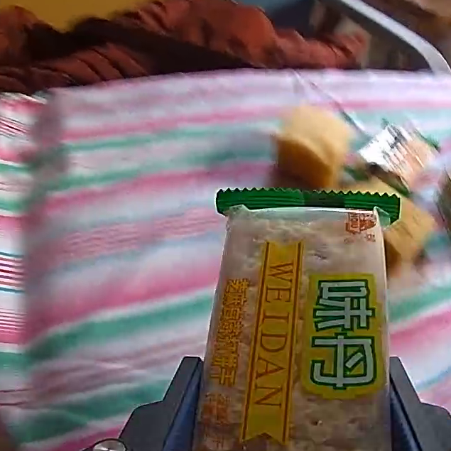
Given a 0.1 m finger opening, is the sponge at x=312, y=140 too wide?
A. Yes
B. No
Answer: B. No
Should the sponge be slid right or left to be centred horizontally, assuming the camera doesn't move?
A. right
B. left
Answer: B. left
